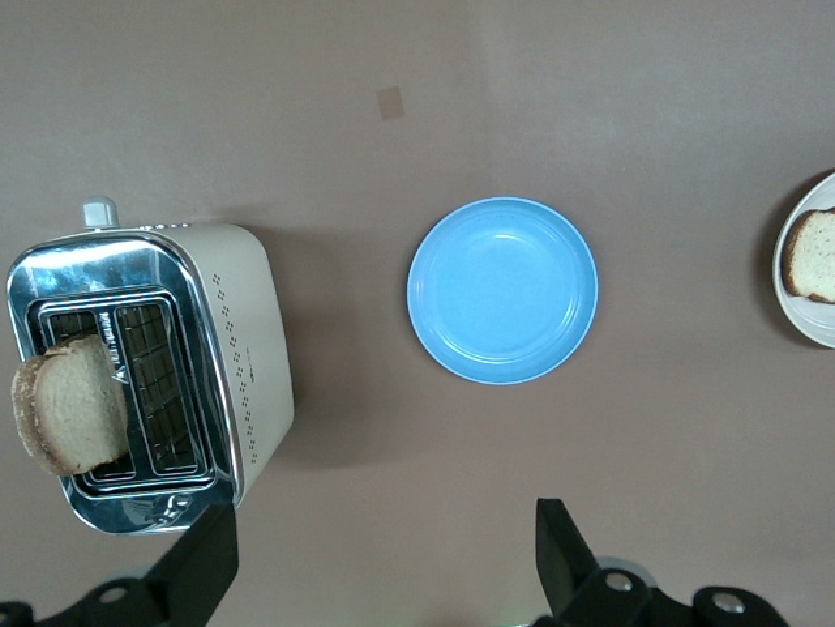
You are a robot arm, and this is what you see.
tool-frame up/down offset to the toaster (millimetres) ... 58 up
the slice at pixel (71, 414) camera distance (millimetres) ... 371
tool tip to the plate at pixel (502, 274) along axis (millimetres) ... 384
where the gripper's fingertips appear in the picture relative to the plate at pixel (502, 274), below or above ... below
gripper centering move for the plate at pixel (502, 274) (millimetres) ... 96 to the right, 76 up
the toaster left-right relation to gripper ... left
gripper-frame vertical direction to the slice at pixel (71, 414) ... down
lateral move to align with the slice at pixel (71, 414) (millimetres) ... 250 to the left
